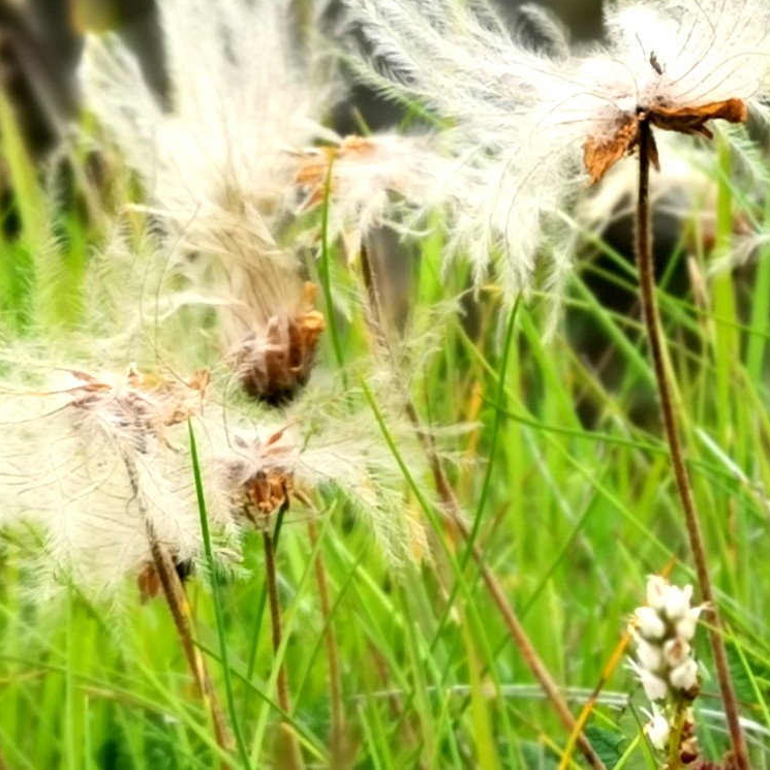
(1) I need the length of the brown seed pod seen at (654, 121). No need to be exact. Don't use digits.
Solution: sixteen millimetres
